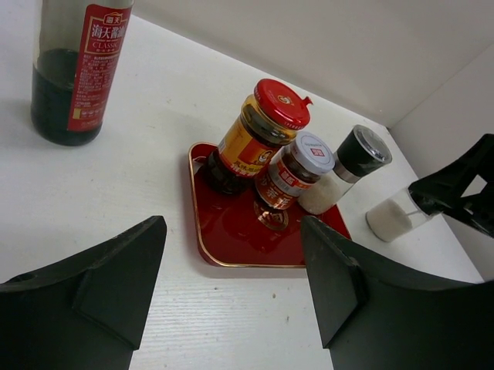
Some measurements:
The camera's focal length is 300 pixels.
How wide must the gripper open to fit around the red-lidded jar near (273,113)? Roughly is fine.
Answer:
5 centimetres
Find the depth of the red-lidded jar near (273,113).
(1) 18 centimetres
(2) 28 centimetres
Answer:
2
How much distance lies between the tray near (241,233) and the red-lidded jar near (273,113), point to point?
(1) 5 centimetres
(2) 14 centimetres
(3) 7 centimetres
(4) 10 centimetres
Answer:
2
